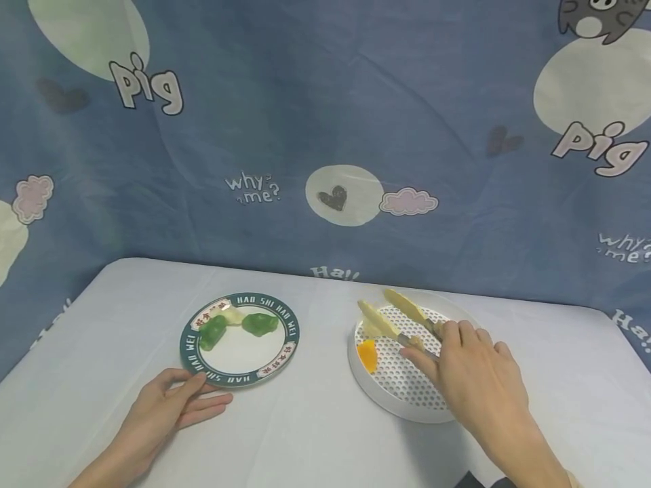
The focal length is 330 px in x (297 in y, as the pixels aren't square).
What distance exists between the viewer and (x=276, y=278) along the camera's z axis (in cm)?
66.2

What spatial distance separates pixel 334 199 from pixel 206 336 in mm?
310

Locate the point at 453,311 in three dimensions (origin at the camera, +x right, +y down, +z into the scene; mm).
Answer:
(229, 135, 578)

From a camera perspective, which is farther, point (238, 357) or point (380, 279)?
point (380, 279)

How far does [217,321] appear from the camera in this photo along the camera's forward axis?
20.91 inches

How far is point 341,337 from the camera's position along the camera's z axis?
551 millimetres

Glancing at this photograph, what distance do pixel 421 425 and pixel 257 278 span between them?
15.54 inches

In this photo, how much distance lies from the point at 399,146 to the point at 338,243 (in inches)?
8.87

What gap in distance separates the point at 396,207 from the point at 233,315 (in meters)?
0.332

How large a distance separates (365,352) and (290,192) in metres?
0.310

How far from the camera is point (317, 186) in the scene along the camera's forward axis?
0.518m

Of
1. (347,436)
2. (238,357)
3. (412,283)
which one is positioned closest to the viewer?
(347,436)

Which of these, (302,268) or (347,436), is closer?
(347,436)

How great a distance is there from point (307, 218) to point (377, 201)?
12.8 centimetres

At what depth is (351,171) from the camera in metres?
0.487

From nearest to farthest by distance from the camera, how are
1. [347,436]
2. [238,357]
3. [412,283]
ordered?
[347,436] < [238,357] < [412,283]

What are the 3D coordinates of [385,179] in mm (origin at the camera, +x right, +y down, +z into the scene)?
(91, -108, 494)

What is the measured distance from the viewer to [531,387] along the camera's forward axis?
511mm

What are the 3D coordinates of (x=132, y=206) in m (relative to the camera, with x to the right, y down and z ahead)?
(-0.338, -0.074, 0.595)

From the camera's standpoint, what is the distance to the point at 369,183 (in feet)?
1.636

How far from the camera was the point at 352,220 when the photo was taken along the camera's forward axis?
556mm

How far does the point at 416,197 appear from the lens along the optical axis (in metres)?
0.513
